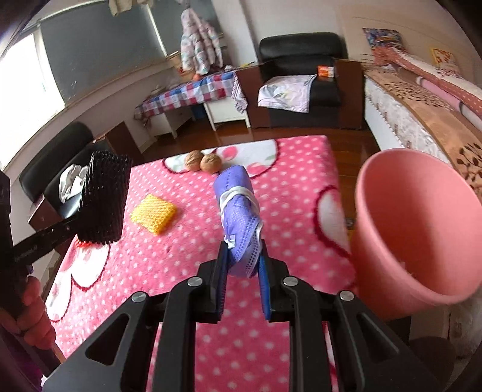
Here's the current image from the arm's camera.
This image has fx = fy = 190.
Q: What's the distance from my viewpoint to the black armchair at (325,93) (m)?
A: 1.042 meters
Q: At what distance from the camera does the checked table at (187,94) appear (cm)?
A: 144.4 centimeters
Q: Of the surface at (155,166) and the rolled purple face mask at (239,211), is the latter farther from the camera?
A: no
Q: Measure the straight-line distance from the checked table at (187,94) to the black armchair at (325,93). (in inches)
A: 46.1 inches
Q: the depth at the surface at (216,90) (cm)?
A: 136.1 centimeters
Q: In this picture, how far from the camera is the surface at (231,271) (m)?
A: 0.107 meters
